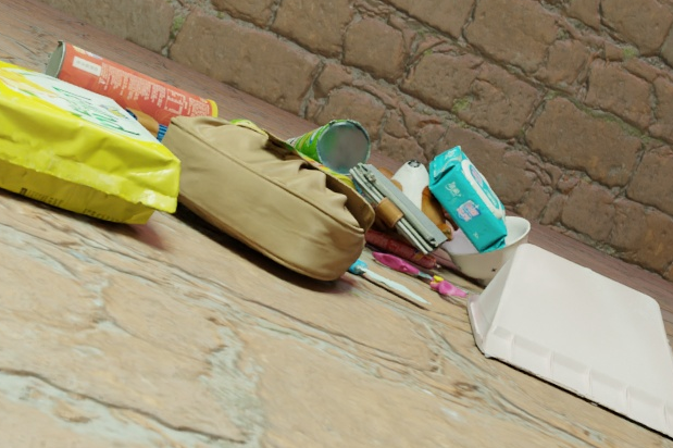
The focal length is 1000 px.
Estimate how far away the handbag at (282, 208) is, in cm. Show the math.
Opposite edges: (165, 134), (361, 251)
True size across the view ≈ 20.4 cm
Apparent size = √((361 - 165)² + (251 - 134)²) = 228 px
Distance = focal length × true size / apparent size = 1000 × 20.4 / 228 = 89.5 cm
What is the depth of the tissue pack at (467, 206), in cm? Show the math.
Opposite edges: (437, 155), (502, 247)
True size across the view ≈ 14.2 cm
Apparent size = √((502 - 437)² + (247 - 155)²) = 113 px
Distance = focal length × true size / apparent size = 1000 × 14.2 / 113 = 125.7 cm
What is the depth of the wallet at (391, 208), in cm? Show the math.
Opposite edges: (353, 166), (435, 249)
True size across the view ≈ 13.5 cm
Apparent size = √((435 - 353)² + (249 - 166)²) = 117 px
Distance = focal length × true size / apparent size = 1000 × 13.5 / 117 = 115.4 cm
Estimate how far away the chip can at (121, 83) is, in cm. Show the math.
Opposite edges: (53, 52), (214, 116)
True size across the view ≈ 21.8 cm
Apparent size = √((214 - 53)² + (116 - 52)²) = 173 px
Distance = focal length × true size / apparent size = 1000 × 21.8 / 173 = 126.0 cm
